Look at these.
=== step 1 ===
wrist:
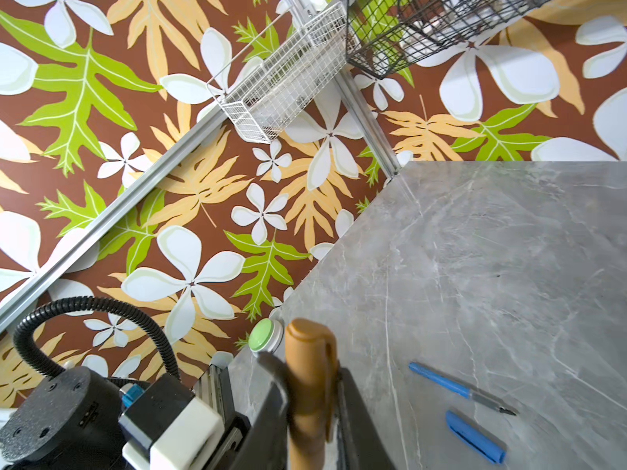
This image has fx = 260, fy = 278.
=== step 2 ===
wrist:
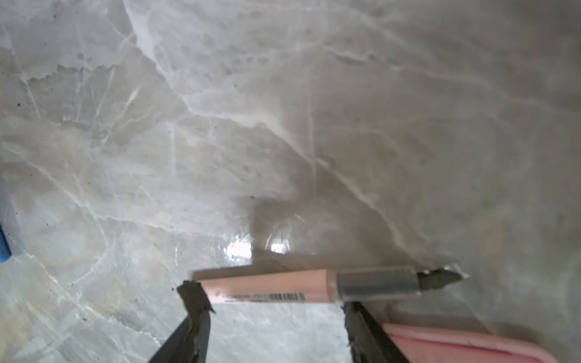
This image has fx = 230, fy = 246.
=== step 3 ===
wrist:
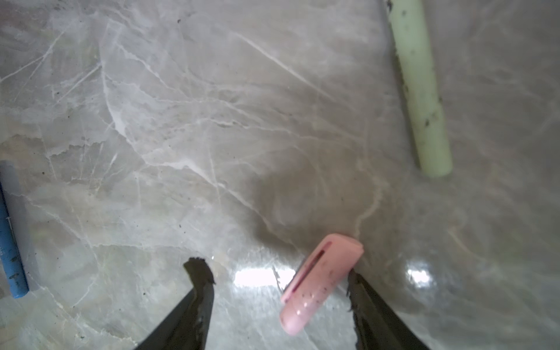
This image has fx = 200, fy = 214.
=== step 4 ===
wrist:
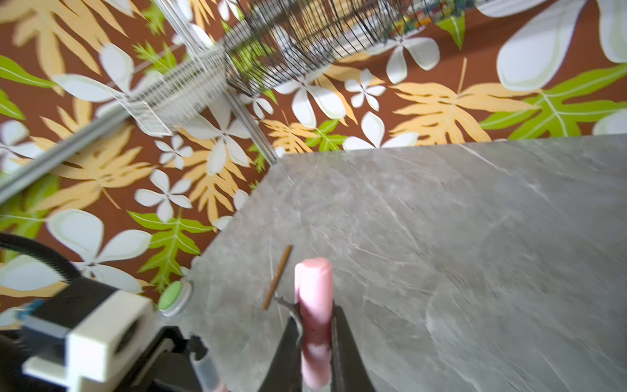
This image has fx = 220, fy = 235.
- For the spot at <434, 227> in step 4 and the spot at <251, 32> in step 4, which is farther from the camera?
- The spot at <251, 32> in step 4
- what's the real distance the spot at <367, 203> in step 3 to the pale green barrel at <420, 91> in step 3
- ~0.049 m
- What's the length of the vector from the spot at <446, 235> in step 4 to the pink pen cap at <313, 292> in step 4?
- ~0.364 m
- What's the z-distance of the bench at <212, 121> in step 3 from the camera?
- ~0.117 m
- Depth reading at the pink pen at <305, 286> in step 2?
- ~0.093 m
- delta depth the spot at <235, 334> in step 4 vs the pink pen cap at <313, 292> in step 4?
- ~0.357 m
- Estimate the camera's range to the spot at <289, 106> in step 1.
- ~0.484 m
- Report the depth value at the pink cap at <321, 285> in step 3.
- ~0.098 m
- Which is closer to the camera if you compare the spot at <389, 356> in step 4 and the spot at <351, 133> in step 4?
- The spot at <389, 356> in step 4
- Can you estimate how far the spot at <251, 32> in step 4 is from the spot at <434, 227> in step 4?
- ~0.571 m
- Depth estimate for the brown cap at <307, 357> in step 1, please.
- ~0.079 m
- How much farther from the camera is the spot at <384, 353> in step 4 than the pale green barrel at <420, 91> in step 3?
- 0.231 m
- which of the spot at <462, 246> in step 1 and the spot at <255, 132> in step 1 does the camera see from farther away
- The spot at <255, 132> in step 1
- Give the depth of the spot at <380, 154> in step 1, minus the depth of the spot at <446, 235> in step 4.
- 0.403 m
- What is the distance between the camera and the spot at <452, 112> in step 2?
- ~0.073 m
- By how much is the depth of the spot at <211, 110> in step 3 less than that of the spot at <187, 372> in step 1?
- 0.560 m
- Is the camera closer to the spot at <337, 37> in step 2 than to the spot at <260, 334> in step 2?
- Yes
